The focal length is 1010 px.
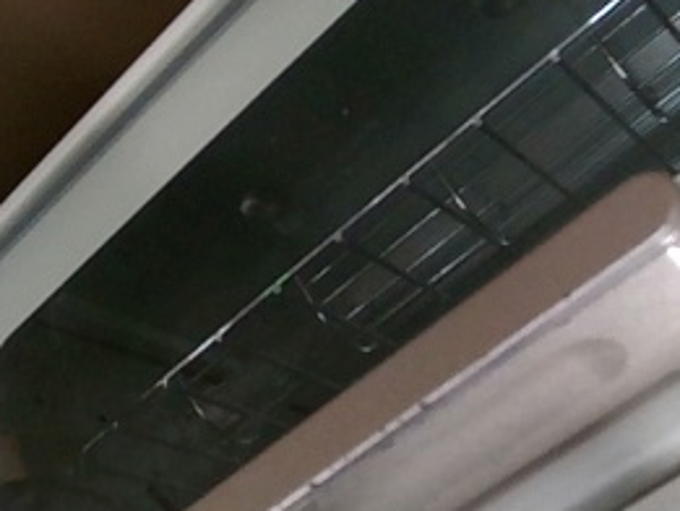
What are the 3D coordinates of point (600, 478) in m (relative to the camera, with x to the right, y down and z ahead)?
(0.037, 0.032, 0.140)

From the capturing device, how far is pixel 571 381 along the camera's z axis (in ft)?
0.423

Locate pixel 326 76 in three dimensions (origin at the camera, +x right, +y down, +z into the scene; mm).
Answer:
(-3, -41, 232)

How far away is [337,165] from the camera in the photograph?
22.7 centimetres

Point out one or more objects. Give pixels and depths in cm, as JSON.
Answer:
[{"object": "oven door", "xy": [381, 183], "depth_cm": 21.8}]

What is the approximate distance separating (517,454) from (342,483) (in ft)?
0.081

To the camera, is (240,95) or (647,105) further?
(240,95)

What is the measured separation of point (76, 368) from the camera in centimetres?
25.7

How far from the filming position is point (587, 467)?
0.461 feet

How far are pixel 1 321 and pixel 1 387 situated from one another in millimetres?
21

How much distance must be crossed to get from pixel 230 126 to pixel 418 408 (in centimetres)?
13.2

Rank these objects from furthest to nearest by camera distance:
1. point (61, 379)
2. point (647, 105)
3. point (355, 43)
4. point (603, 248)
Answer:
1. point (61, 379)
2. point (355, 43)
3. point (647, 105)
4. point (603, 248)

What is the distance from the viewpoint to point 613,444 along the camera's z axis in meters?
0.139

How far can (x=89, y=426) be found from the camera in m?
0.246

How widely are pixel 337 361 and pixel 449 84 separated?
6.4 centimetres

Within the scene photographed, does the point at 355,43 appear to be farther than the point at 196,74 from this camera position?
No

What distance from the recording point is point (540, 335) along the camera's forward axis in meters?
0.124

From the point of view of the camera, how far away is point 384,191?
0.216 metres
